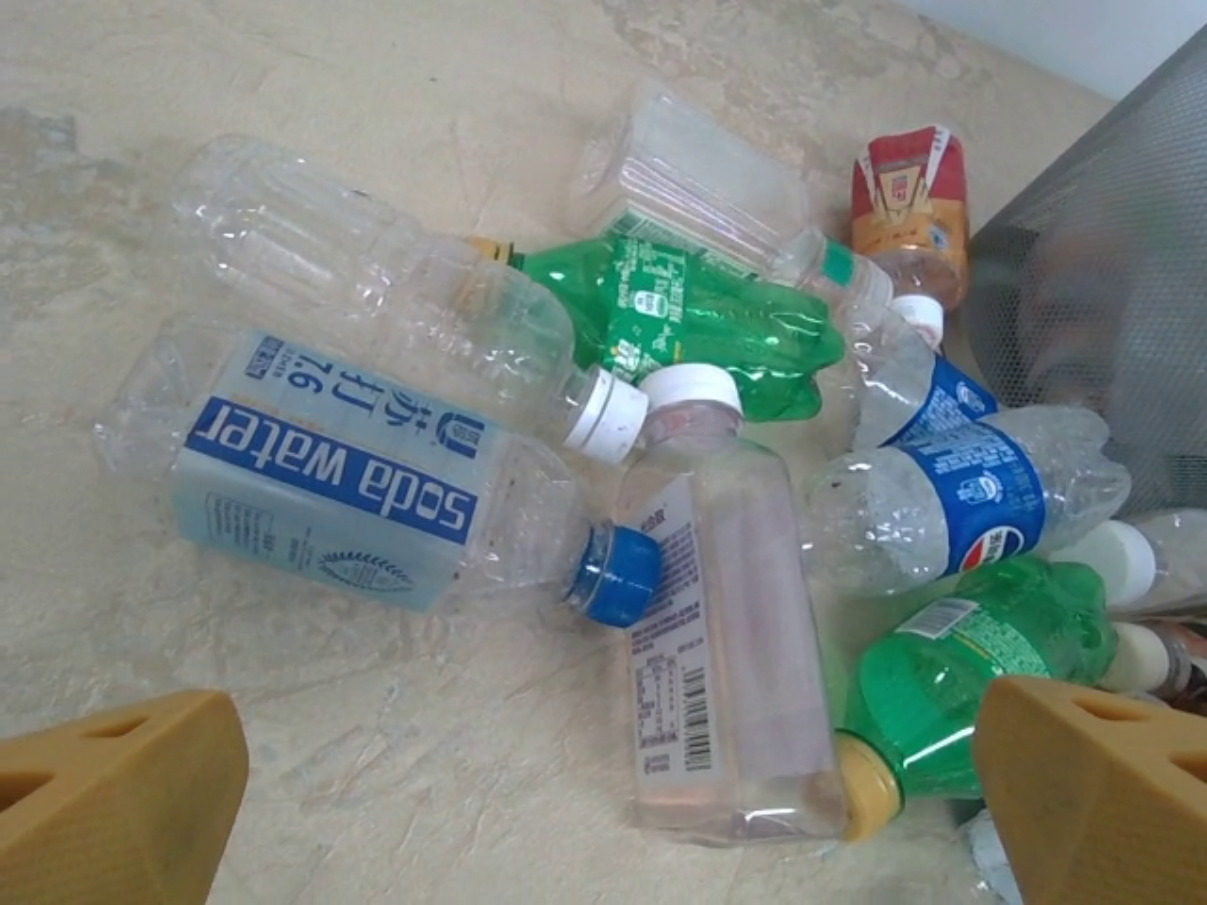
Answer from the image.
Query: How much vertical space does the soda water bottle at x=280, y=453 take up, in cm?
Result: 5.7 cm
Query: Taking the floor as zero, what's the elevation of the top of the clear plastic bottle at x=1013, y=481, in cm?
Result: 8.7 cm
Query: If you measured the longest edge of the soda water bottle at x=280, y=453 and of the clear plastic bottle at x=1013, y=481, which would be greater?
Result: The soda water bottle
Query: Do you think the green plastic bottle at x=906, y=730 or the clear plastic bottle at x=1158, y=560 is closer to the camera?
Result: The green plastic bottle
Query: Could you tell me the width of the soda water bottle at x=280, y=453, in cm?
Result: 6.2 cm
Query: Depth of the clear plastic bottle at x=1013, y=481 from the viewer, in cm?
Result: 27.5 cm
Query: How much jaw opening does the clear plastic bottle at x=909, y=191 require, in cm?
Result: 5.7 cm
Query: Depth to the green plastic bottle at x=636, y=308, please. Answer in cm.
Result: 29.0 cm
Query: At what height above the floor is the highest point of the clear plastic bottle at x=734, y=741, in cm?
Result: 6.7 cm
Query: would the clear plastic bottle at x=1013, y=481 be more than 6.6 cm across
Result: No
